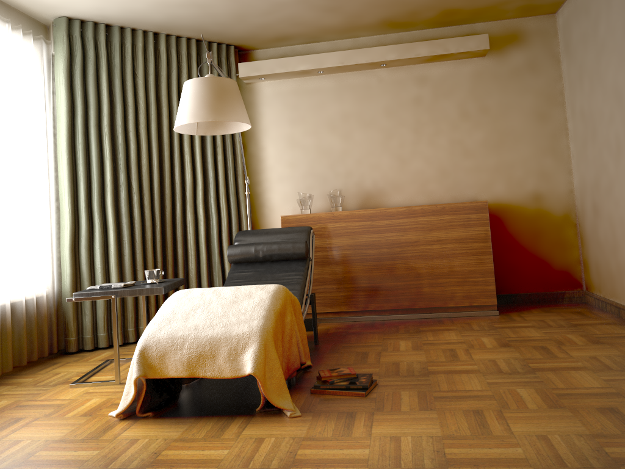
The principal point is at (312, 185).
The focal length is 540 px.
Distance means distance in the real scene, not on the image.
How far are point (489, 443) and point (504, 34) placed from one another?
3.76 m

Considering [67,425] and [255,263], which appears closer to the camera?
[67,425]

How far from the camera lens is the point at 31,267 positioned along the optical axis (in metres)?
3.60

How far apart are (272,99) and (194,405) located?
310 cm

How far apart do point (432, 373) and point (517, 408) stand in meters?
0.62

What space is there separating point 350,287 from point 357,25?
221 cm

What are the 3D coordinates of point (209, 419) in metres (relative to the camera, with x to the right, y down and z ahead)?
(-0.45, 1.02, 2.35)

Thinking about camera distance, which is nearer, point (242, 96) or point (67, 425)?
point (67, 425)

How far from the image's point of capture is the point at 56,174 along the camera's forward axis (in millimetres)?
3983

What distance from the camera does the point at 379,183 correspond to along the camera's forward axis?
4830mm

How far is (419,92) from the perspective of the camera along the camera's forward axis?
15.8ft

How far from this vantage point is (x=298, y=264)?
12.2 ft

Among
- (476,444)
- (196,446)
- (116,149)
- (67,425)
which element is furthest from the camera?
(116,149)

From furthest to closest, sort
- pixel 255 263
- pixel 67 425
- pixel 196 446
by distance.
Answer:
pixel 255 263
pixel 67 425
pixel 196 446

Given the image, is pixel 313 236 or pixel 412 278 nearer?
pixel 313 236

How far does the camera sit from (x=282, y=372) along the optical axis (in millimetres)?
2392

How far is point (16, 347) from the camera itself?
11.3 ft

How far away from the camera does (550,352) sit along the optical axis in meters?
3.03

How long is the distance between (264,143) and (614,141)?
284cm

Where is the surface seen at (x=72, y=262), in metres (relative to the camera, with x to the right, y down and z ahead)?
(-1.74, 0.55, 3.91)

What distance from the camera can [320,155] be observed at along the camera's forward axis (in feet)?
16.2

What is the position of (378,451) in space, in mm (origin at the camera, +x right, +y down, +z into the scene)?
(232, 938, 1904)

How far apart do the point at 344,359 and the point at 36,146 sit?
255 centimetres
